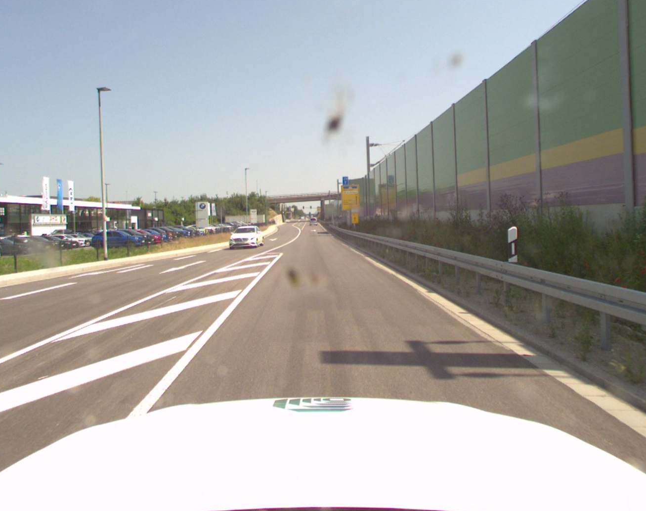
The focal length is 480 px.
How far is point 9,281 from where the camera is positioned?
49.4 feet

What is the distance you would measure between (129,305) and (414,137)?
22.3 meters

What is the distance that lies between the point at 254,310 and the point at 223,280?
4.66 meters

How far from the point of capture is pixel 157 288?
11.6 m

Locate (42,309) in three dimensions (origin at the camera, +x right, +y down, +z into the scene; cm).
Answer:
(-548, 103, 924)

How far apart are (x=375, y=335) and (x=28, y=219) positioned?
77.0 m

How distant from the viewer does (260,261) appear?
1872cm

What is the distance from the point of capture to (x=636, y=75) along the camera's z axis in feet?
30.3

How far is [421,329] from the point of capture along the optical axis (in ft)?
21.8

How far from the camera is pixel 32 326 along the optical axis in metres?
7.54

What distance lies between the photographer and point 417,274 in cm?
1277

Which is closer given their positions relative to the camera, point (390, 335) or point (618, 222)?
point (390, 335)

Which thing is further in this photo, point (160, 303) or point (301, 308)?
point (160, 303)

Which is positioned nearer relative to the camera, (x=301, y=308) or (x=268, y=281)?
(x=301, y=308)

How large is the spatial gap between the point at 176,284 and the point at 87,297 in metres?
2.29

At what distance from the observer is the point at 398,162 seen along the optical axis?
3343 centimetres

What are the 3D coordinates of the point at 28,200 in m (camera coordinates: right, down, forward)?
(-43.47, -8.02, 68.50)

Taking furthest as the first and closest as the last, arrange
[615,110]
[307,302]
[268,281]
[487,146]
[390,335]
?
[487,146] → [268,281] → [615,110] → [307,302] → [390,335]

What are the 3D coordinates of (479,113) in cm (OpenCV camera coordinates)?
(572, -519, 1752)

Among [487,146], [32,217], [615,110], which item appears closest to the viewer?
[615,110]

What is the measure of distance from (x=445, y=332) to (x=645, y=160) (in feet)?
19.4

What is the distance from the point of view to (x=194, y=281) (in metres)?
12.8

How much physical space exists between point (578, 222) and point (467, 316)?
4.03 m
